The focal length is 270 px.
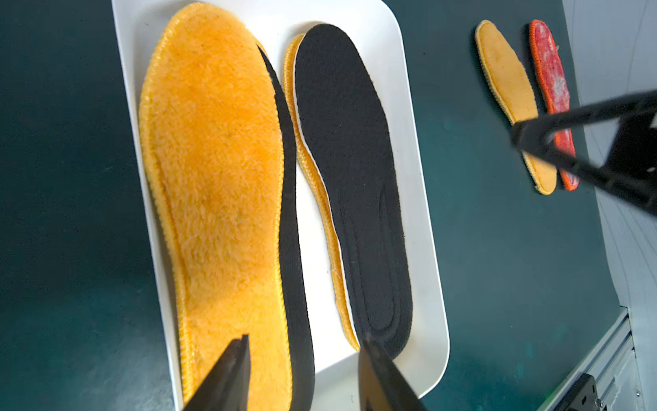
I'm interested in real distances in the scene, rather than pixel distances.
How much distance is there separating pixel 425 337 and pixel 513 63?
13.33 inches

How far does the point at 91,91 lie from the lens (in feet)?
0.45

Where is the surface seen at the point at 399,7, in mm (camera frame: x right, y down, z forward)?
(67, -178, 266)

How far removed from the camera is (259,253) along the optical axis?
15.3 cm

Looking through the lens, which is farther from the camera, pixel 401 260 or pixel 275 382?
pixel 401 260

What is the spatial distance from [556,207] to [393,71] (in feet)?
1.18

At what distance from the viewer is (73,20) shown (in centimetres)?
13.3

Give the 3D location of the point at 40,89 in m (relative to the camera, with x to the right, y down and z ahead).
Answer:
(-0.144, -0.054, 0.124)

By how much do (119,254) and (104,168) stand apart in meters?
0.04

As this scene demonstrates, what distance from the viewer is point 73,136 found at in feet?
0.43

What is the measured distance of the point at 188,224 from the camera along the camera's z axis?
132mm

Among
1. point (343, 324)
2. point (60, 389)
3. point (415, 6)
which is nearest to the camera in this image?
point (60, 389)

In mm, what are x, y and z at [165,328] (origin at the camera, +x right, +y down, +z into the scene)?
(-86, 60, 137)

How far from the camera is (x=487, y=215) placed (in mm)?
325

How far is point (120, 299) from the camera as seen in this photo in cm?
13.7

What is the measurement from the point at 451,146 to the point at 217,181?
0.25 meters

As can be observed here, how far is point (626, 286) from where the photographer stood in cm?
52.3

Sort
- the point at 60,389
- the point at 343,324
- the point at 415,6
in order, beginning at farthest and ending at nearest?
the point at 415,6 > the point at 343,324 > the point at 60,389

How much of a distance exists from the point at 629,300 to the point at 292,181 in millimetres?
679

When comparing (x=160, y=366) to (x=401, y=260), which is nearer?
(x=160, y=366)

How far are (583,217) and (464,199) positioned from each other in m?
0.31

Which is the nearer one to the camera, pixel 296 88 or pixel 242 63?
pixel 242 63

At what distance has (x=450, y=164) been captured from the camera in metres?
0.29
